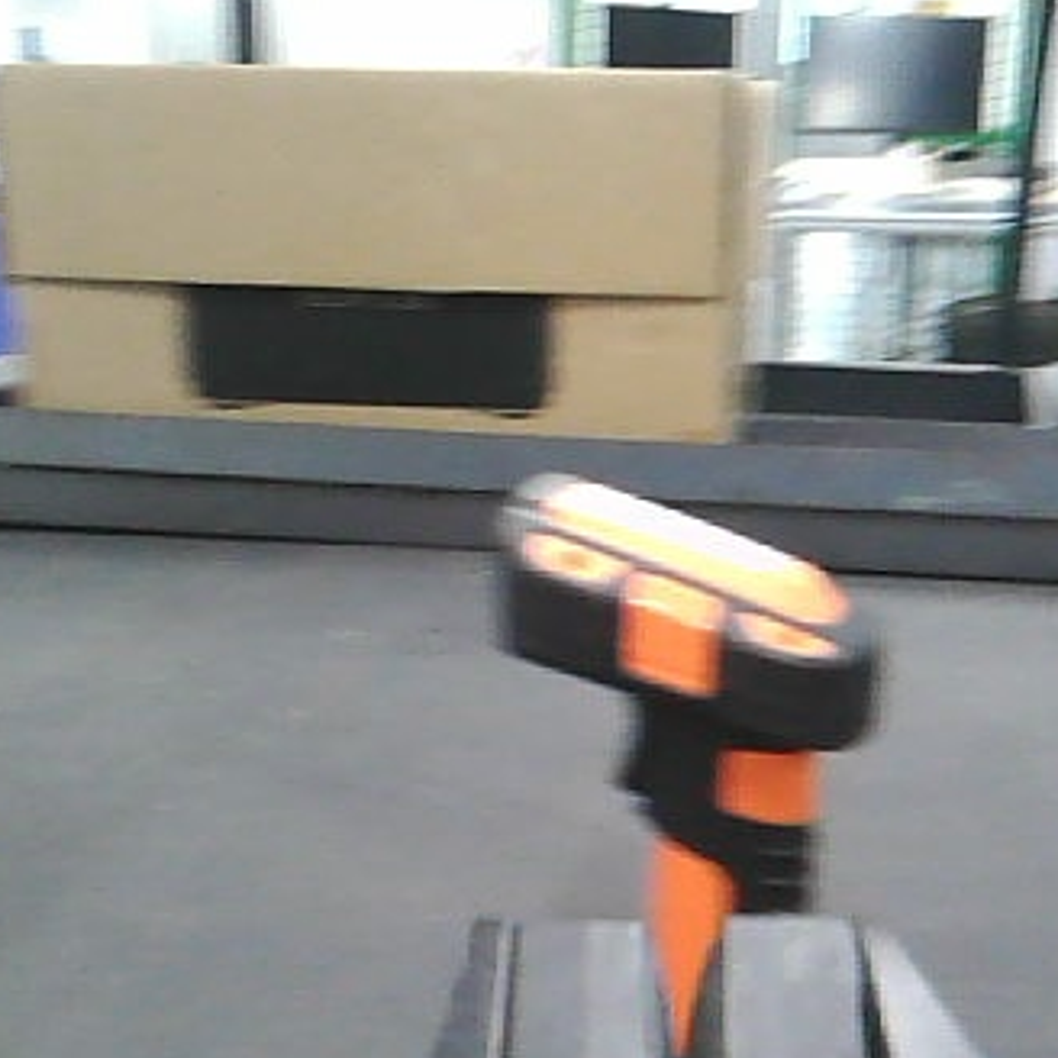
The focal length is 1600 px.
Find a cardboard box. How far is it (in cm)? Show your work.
Position in the image: (546, 227)
Edges: (9, 249), (757, 256)
Span in pixels = sqrt((757 - 9)^2 + (256 - 249)^2) = 748 px
Physical span ≈ 48.5 cm
Distance = focal length * physical span / span in pixels = 1600 * 48.5 / 748 = 103.7 cm
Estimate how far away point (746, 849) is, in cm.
42.2
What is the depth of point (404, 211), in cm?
101.2
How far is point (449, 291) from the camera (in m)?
1.026
